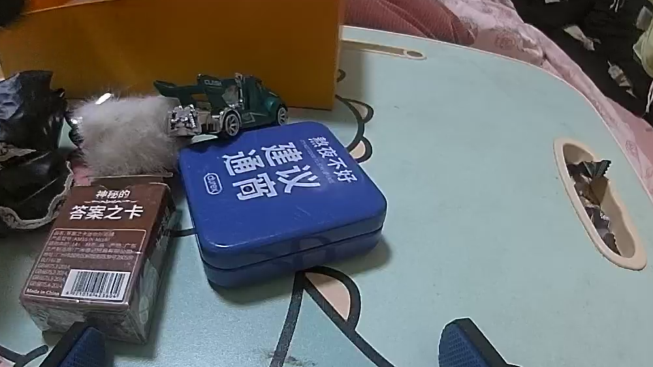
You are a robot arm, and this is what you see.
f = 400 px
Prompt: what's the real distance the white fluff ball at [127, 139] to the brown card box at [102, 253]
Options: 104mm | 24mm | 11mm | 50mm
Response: 50mm

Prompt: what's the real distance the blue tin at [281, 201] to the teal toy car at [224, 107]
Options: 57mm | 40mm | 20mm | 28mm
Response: 57mm

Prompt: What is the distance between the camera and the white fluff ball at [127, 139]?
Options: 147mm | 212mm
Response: 147mm

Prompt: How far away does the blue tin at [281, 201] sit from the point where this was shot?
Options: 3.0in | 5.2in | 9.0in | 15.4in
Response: 5.2in

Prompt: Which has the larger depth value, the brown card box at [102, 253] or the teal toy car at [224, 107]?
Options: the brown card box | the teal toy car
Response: the teal toy car

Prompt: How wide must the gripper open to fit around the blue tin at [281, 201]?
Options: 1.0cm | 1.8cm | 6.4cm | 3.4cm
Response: 6.4cm

